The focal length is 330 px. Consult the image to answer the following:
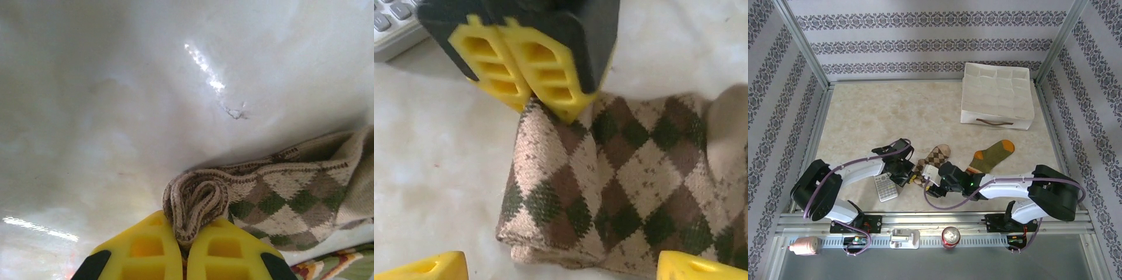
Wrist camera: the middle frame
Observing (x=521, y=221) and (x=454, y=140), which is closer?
(x=521, y=221)

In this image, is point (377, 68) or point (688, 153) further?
point (377, 68)

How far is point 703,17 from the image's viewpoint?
19.7 cm

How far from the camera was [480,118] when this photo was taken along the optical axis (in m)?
0.160

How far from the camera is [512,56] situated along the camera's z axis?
10.2 centimetres

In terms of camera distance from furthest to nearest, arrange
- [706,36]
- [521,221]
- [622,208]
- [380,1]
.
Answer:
[706,36]
[380,1]
[622,208]
[521,221]

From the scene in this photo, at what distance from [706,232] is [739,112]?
0.175ft

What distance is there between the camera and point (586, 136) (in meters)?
0.139

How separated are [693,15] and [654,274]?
0.152m

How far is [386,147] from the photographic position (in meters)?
0.151

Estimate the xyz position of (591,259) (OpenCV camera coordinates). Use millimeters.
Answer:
(11, 44, 119)

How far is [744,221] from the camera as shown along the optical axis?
13.7cm

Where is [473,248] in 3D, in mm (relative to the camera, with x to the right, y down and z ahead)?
(-37, 46, 136)

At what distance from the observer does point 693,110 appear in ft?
0.487

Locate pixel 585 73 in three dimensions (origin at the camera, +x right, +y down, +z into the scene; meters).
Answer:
(0.007, -0.020, 0.098)

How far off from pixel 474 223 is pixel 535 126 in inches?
2.07

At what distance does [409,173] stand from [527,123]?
6.4 centimetres

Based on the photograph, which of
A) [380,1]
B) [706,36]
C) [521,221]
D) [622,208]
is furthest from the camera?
[706,36]

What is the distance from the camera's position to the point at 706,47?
18.8 centimetres

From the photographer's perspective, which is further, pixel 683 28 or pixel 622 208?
pixel 683 28

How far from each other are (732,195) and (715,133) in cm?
2.7

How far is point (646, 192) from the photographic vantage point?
138mm
